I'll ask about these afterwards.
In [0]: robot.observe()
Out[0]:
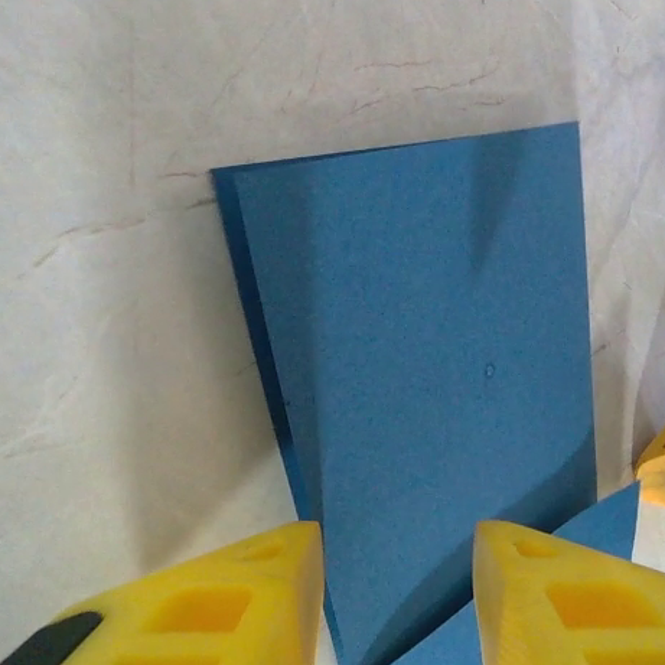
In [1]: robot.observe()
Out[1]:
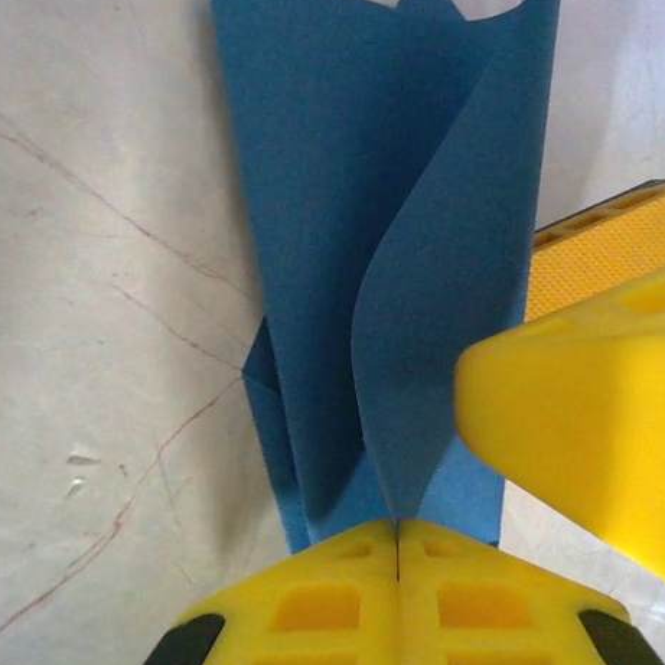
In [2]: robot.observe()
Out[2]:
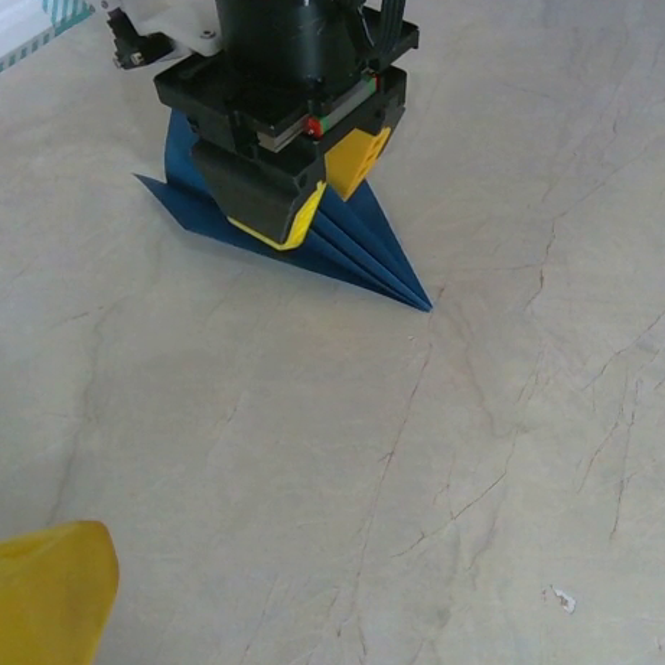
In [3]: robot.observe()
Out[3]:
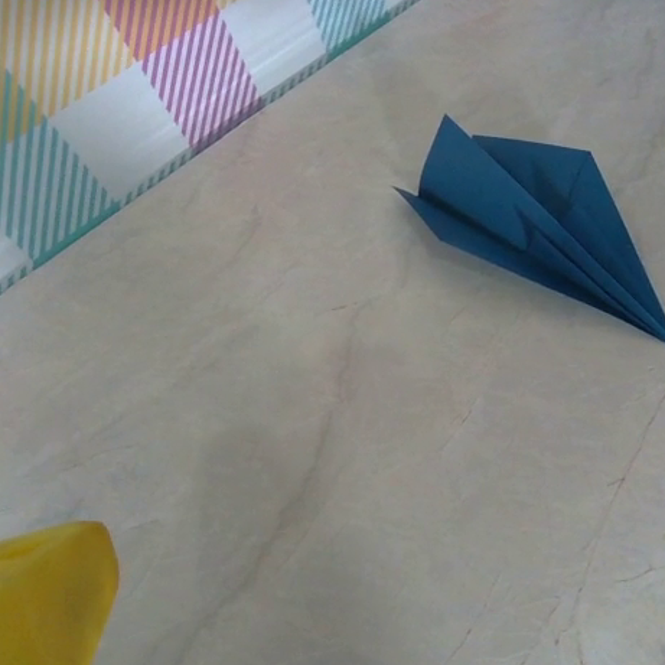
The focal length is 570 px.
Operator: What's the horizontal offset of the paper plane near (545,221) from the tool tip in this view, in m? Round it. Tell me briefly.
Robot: Around 0.09 m to the right.
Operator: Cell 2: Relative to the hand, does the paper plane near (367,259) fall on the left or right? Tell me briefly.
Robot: Pretty sure it's left.
